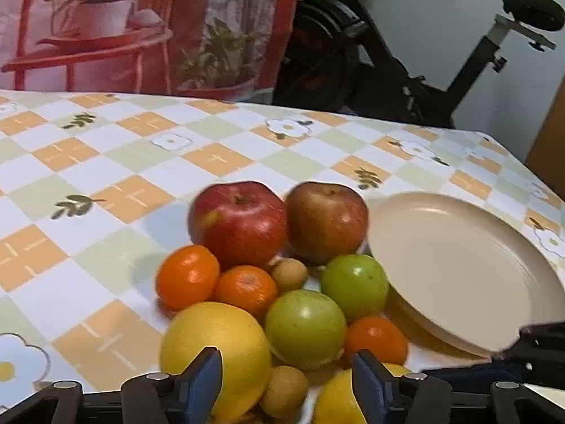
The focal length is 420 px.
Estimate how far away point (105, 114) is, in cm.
45.9
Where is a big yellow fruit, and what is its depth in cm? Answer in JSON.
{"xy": [229, 328], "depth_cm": 20.0}
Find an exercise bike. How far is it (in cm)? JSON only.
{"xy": [322, 74], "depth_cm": 142.1}
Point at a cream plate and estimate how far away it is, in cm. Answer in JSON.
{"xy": [469, 277], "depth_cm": 34.8}
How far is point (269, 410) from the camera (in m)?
0.21
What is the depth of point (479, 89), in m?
1.37
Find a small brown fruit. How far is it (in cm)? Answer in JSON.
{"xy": [288, 384], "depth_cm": 21.7}
